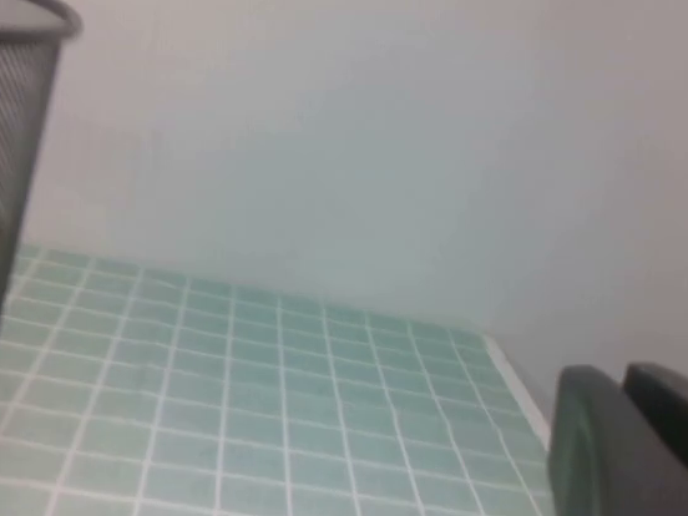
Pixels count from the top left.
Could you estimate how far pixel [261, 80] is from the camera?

Looks like 0.704 meters.

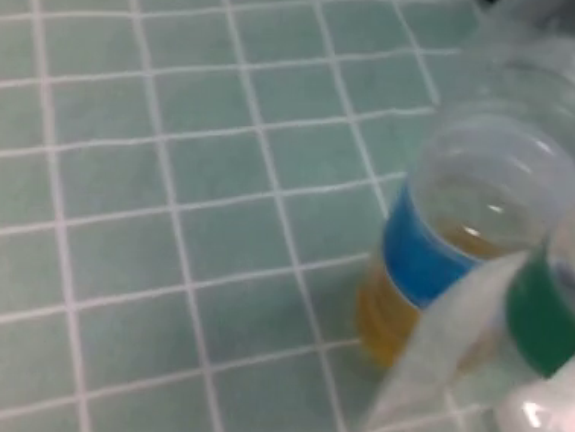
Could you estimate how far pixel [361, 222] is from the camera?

Looks like 0.422 meters.

